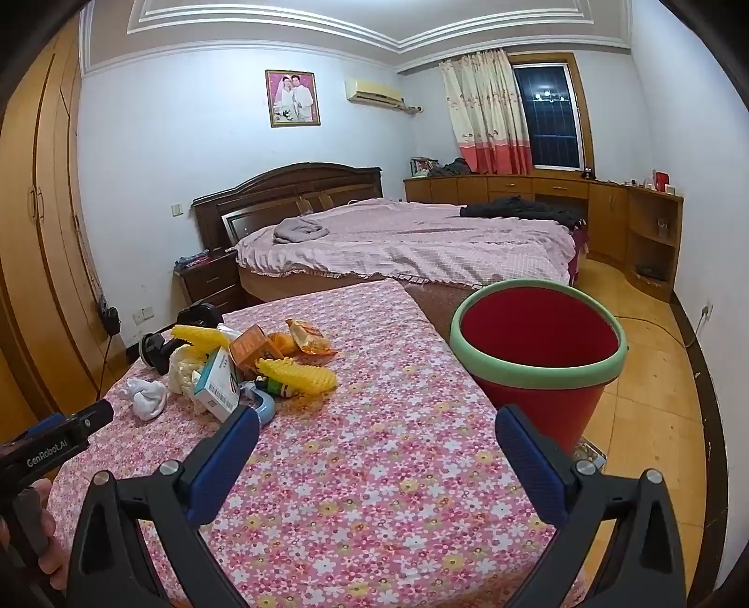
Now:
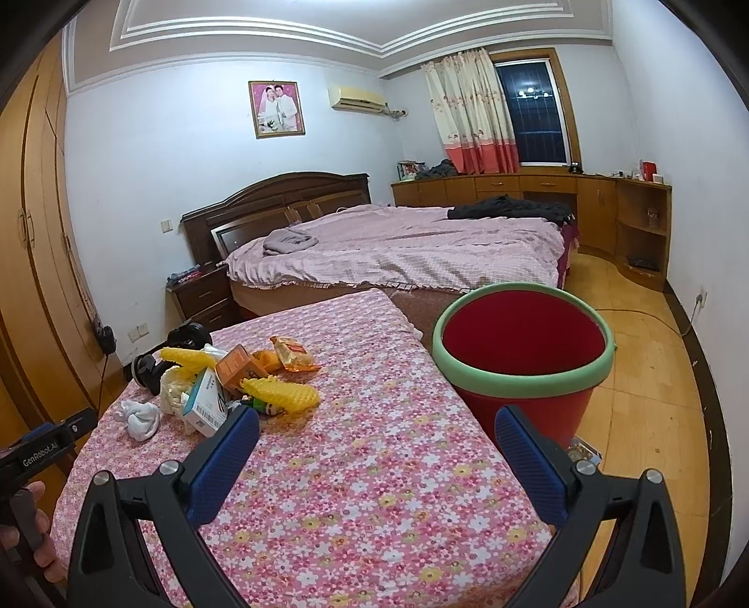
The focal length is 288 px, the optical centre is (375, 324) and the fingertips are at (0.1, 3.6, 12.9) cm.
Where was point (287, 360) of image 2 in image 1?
[304, 343]
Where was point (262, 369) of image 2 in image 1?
[278, 351]
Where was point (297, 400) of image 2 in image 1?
[315, 382]
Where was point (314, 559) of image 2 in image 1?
[331, 546]
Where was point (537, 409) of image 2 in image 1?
[551, 402]
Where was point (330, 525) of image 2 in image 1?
[349, 511]
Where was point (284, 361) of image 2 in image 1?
[300, 343]
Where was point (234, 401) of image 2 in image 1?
[248, 382]
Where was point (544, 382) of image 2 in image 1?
[559, 375]
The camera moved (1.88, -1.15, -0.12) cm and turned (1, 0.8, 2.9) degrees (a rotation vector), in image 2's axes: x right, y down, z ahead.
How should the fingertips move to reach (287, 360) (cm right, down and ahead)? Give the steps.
Match in image 1: (304, 343)
Lens distortion: too large to triangulate
Depth by eye ≈ 34.7 cm
Right of the camera ≈ -11.1 cm
Down from the camera ≈ 4.5 cm
From the fingertips = (right, down, depth) - fingertips = (-11.1, 4.5, 34.7) - (0.1, 3.6, 12.9) = (-11.2, 0.9, 21.8) cm
Between the fingers? no
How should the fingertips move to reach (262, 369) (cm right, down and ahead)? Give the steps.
Match in image 1: (278, 351)
Lens distortion: too large to triangulate
Depth by eye ≈ 33.4 cm
Right of the camera ≈ -14.0 cm
Down from the camera ≈ 5.6 cm
From the fingertips = (right, down, depth) - fingertips = (-14.0, 5.6, 33.4) - (0.1, 3.6, 12.9) = (-14.1, 2.0, 20.5) cm
Between the fingers? no
